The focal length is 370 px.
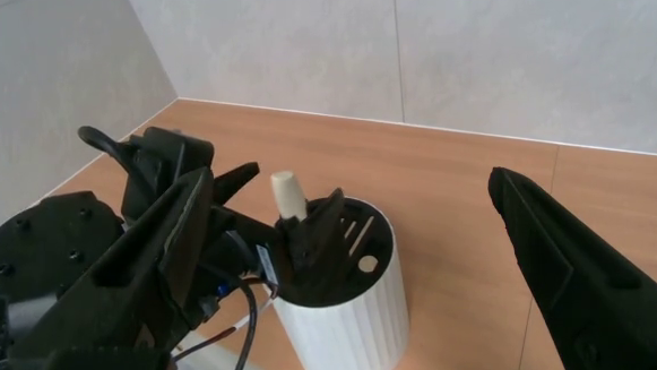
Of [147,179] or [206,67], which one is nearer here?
[147,179]

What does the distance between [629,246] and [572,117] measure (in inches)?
10.04

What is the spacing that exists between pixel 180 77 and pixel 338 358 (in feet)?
3.40

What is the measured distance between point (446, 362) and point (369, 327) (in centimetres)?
15.4

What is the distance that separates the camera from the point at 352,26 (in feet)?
2.46

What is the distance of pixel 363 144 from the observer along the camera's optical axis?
82.8cm

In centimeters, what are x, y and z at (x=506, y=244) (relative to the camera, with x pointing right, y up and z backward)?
(26.6, -9.0, -55.3)

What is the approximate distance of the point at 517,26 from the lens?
0.60m

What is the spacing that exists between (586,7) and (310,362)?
627 mm

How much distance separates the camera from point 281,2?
0.79 meters

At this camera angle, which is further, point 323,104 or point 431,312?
point 323,104

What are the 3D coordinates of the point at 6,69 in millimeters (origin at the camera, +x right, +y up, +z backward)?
(-721, 258, -812)

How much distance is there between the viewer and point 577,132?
67.2 cm

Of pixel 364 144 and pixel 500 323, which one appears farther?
pixel 364 144

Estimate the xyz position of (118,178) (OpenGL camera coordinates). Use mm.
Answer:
(-536, 18, -931)

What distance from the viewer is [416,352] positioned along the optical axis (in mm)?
462

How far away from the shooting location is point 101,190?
91.1 cm

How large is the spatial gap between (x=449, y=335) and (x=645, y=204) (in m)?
0.38

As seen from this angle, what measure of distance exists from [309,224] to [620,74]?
1.905 feet

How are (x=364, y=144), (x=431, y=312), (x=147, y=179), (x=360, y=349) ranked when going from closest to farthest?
(x=147, y=179), (x=360, y=349), (x=431, y=312), (x=364, y=144)

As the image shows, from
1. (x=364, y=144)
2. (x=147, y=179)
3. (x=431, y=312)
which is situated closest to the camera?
(x=147, y=179)

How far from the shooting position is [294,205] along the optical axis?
32.5cm

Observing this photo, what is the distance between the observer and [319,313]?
13.22 inches
